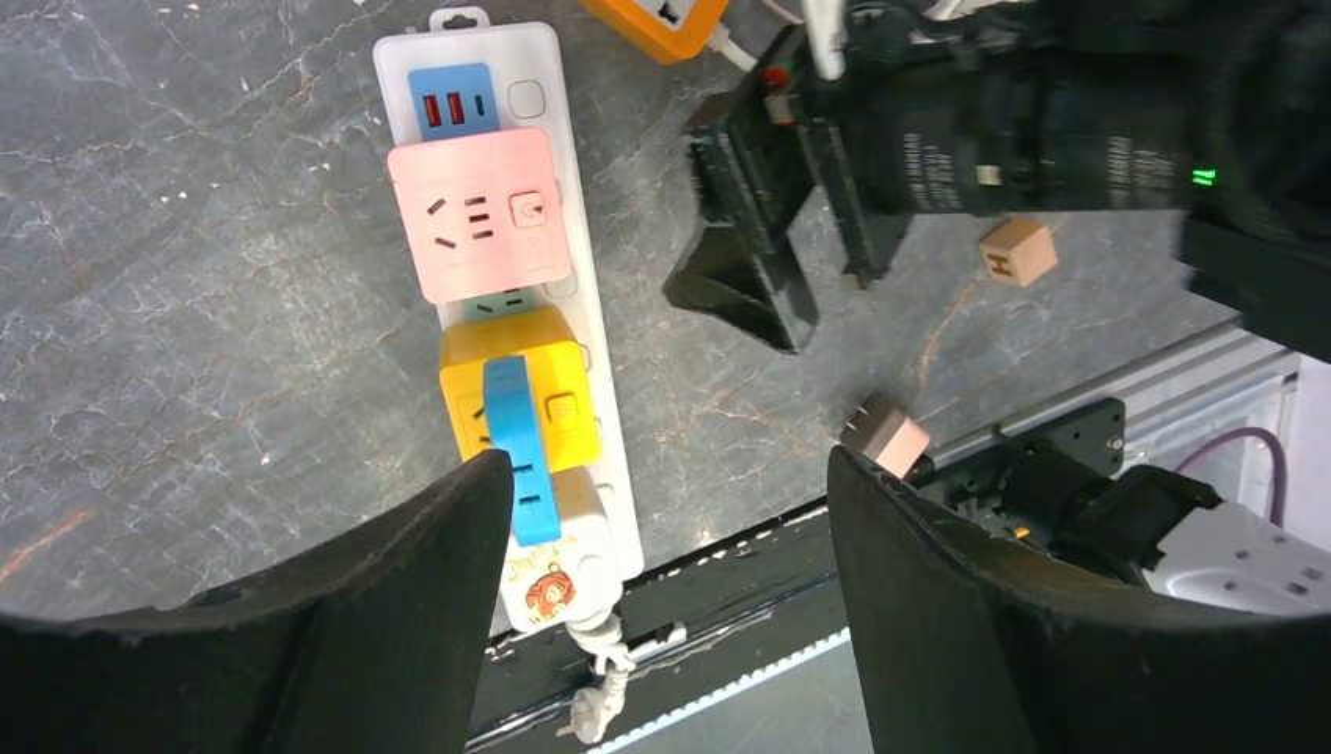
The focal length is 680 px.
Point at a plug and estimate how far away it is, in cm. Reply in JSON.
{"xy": [473, 181], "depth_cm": 25.3}
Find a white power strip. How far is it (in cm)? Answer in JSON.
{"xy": [515, 47], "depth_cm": 29.6}
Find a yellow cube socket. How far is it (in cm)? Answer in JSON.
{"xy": [534, 333], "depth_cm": 29.6}
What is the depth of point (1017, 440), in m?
0.508
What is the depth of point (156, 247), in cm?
30.2
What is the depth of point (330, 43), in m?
0.298
